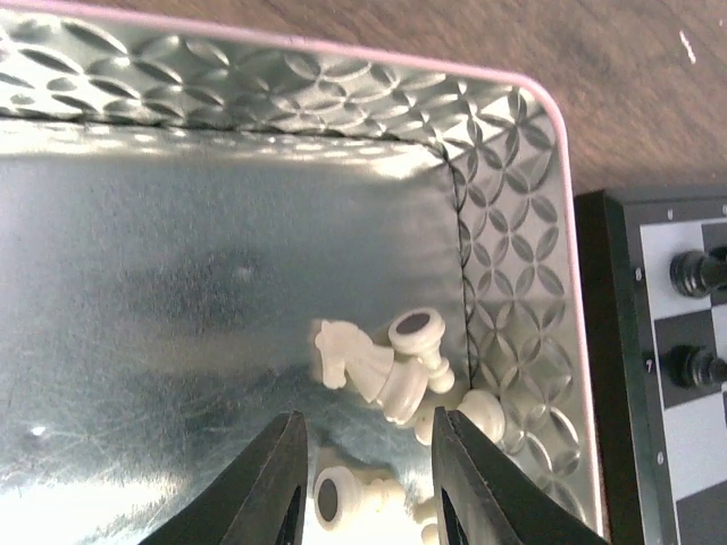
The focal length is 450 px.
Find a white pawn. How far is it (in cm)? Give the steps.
Pixel: (342, 499)
Edges: (315, 506), (389, 479)
Size in pixels = sqrt((389 - 315)^2 + (506 - 479)^2) = 79 px
Physical size: about 2.2 cm
Depth = focal length * physical size / size in pixels = 450 * 2.2 / 79 = 12.5 cm
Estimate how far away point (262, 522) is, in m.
0.063
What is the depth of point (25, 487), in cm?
9.8
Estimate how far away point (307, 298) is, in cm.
12.4
